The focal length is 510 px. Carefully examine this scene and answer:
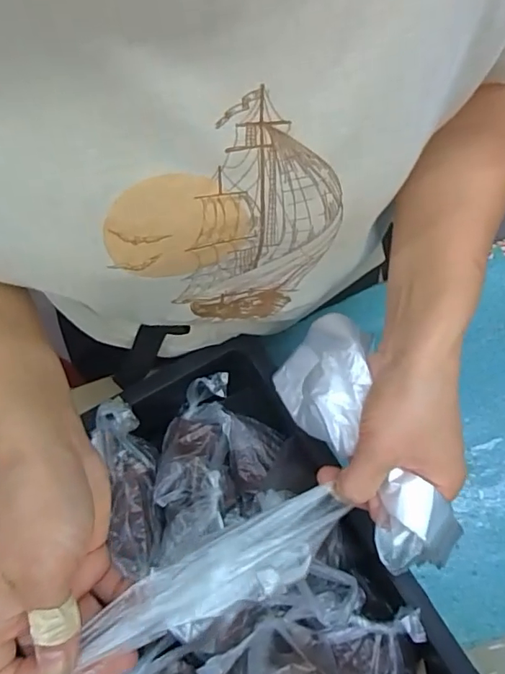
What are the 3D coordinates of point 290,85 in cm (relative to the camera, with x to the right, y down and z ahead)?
(1.5, -9.6, 19.9)

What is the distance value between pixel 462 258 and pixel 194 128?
0.592 ft

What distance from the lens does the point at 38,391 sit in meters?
0.28

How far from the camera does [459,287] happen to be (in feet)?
0.97

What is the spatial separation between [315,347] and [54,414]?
6.98 inches

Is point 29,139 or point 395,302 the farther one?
point 395,302

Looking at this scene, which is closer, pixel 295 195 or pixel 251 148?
pixel 251 148

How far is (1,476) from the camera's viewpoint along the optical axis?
0.26m

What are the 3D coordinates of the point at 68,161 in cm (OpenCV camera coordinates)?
(-7.2, -6.9, 20.7)

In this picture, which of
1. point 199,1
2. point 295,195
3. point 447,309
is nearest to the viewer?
point 199,1

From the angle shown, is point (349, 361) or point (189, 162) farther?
point (349, 361)

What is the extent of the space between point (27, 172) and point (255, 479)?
0.32 meters

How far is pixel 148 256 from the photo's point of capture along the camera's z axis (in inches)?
10.06

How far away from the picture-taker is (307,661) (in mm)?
338

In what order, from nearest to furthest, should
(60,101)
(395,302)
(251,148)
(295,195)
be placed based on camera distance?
(60,101) < (251,148) < (295,195) < (395,302)

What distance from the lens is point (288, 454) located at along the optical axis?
0.43 metres

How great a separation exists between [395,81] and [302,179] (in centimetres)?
5.4

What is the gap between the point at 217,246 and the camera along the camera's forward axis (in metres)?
0.26

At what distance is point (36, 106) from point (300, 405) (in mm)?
248

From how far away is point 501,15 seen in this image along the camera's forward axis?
0.21 m

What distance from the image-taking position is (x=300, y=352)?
37.5 centimetres

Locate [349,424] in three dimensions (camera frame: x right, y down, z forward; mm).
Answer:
(59, 53, 305)
